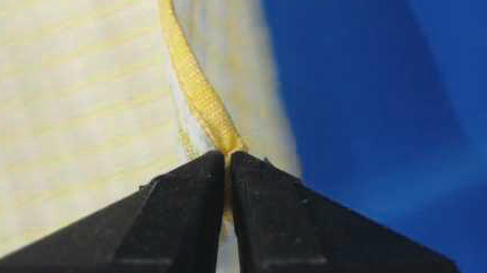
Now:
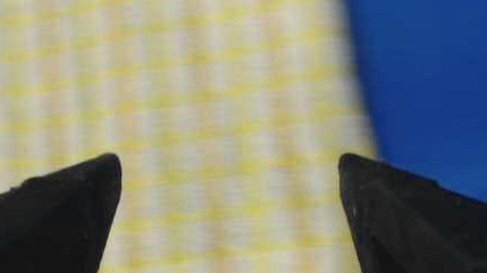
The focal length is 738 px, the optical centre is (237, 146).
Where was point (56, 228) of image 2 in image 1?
on the gripper
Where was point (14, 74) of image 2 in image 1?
out of view
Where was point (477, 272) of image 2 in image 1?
on the gripper
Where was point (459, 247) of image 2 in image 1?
on the gripper
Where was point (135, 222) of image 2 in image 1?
out of view
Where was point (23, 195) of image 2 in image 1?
on the gripper
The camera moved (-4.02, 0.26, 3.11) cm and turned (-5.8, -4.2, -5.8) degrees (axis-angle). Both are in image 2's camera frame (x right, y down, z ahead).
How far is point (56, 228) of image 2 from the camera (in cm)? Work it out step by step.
Match in image 1: it moves with the camera, so can't triangulate
Estimated depth: about 11.2 cm
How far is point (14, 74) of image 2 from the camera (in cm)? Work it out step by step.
Match in image 1: out of view, so can't triangulate
Estimated depth: about 26.7 cm
